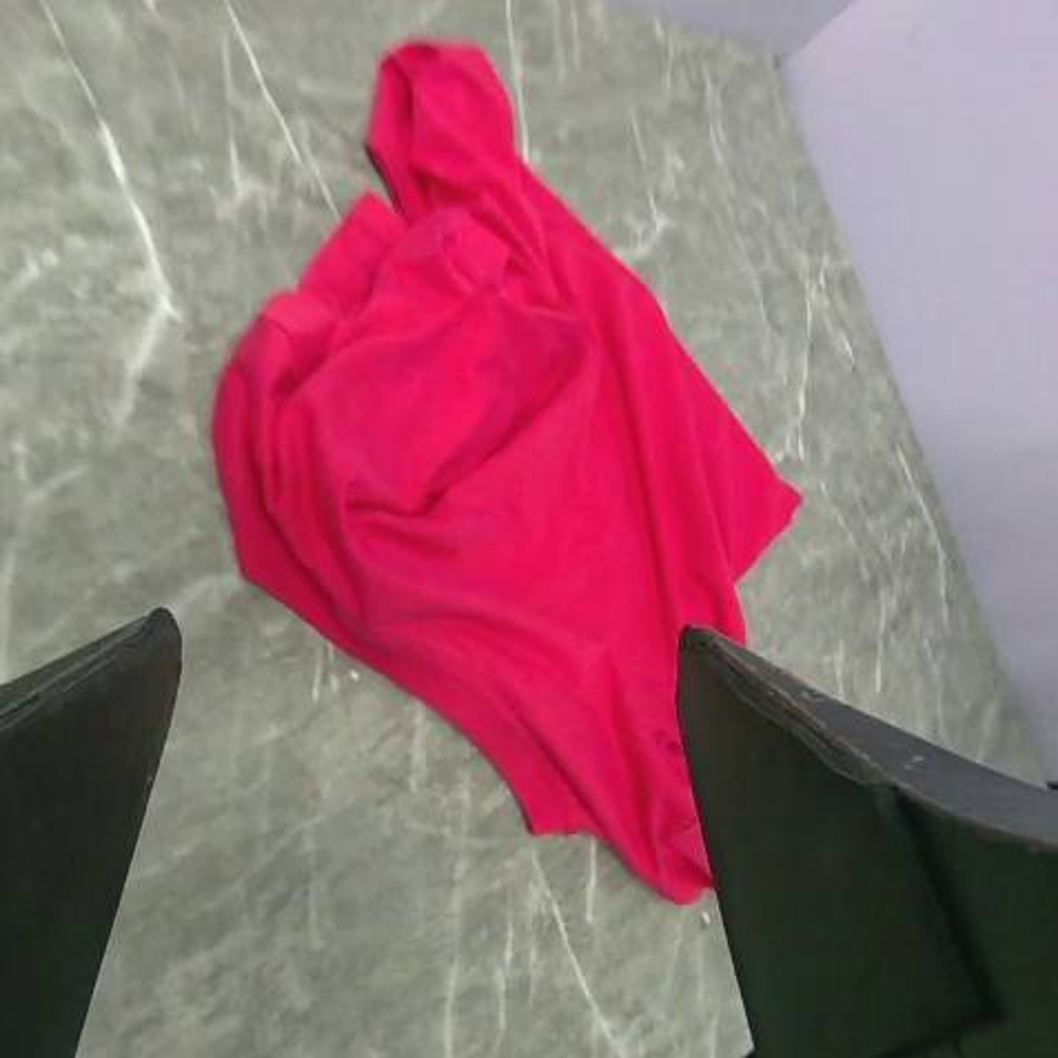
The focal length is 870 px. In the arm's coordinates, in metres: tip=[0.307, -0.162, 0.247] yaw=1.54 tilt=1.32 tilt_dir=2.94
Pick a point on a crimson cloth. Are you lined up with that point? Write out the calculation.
Crimson cloth: at (489, 475)
Spot straight below the gripper: (114, 772)
Offset right in the image ≈ 0.152 m
Offset up in the image ≈ 0.156 m
Image right, in the arm's axes = (cos(yaw), sin(yaw)) = (cos(1.54), sin(1.54)) = (0.031, 1.000)
Image up, in the arm's axes = (-sin(yaw), cos(yaw)) = (-1.000, 0.031)
Move = offset right · image right + offset up · image up = 0.152 · (0.031, 1.000) + 0.156 · (-1.000, 0.031) = (-0.151, 0.157) m
Goal = tip + move = (0.307, -0.162) + (-0.151, 0.157) = (0.156, -0.005) m
Length of the move = √((-0.151)² + 0.157²) = 0.218 m
Lined up (within 0.02 m)? 0.218 ≥ 0.02, so no
